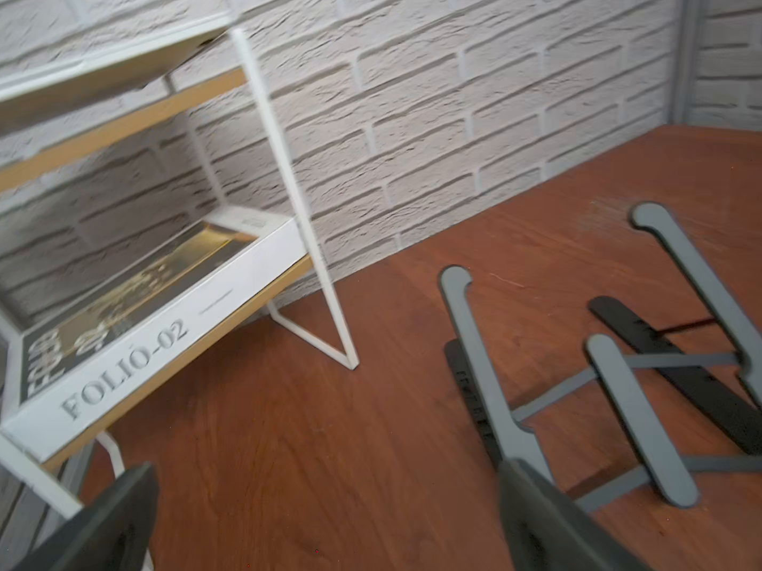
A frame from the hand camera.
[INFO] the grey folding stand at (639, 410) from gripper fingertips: 278 millimetres
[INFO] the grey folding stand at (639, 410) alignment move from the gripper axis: 222 millimetres right; 112 millimetres down
